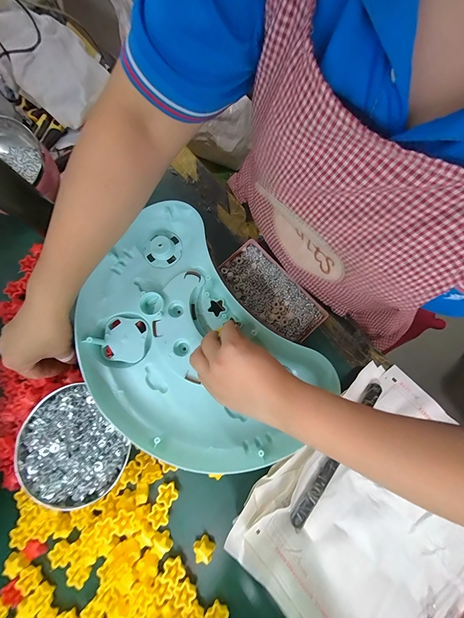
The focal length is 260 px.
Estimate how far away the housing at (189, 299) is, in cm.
32.9
